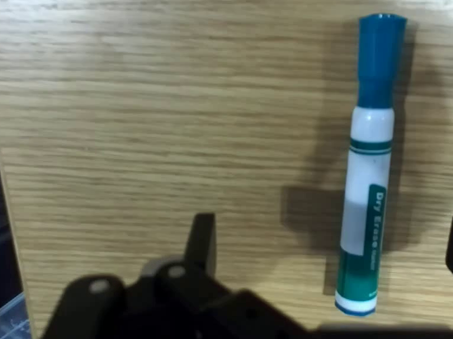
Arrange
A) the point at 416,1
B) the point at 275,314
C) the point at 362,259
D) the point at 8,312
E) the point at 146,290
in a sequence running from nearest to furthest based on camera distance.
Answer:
the point at 275,314, the point at 146,290, the point at 416,1, the point at 362,259, the point at 8,312

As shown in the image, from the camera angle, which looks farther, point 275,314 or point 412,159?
point 412,159

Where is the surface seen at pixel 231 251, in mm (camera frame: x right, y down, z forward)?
(2, 42, 220)

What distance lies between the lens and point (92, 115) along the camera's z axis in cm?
20.5

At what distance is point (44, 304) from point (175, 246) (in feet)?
0.278

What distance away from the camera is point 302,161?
0.199m

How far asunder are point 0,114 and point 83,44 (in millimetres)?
54

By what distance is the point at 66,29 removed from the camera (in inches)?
7.64

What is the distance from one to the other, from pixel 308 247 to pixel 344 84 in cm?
8.2

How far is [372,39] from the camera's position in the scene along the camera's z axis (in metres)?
0.163

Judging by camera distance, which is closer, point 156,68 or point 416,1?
point 416,1

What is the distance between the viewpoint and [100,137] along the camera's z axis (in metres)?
0.209

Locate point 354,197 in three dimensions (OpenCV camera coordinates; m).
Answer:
(0.056, 0.012, 0.184)

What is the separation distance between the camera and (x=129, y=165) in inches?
8.34

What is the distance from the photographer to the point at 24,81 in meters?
0.203

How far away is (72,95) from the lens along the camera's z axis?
0.668ft

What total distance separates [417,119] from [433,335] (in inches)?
4.62
